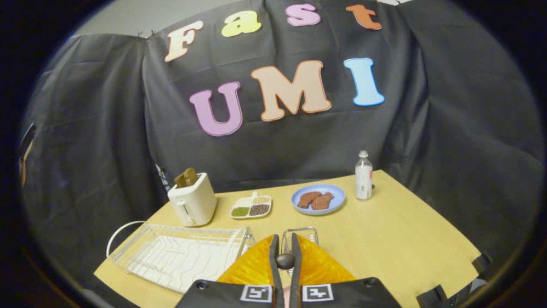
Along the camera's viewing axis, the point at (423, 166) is 79.5 cm out.
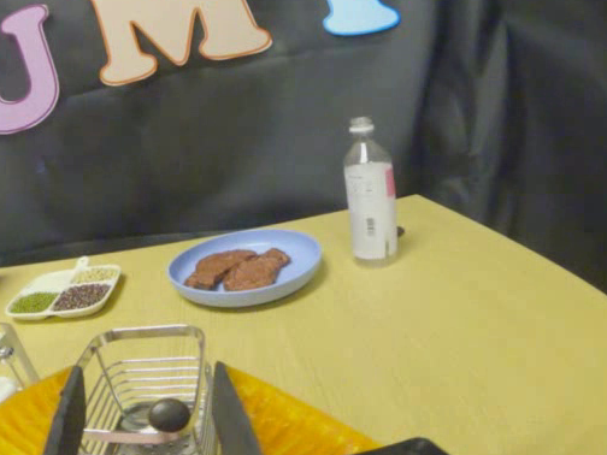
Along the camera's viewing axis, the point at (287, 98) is 73.8 cm out.
